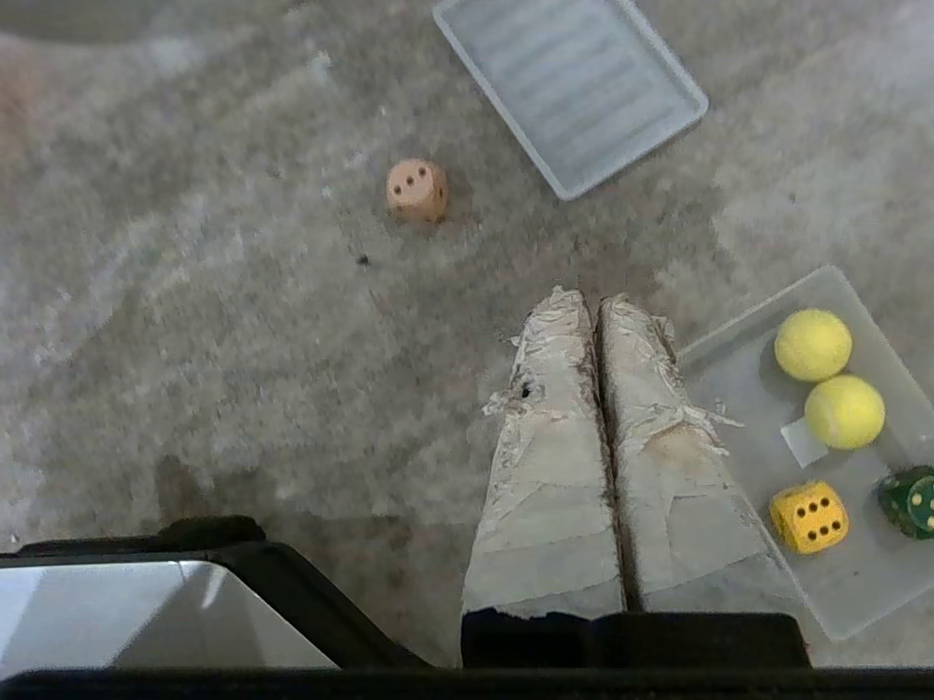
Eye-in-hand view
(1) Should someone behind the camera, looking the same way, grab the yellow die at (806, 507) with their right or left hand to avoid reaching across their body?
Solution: Right
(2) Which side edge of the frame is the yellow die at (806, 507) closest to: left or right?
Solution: Right
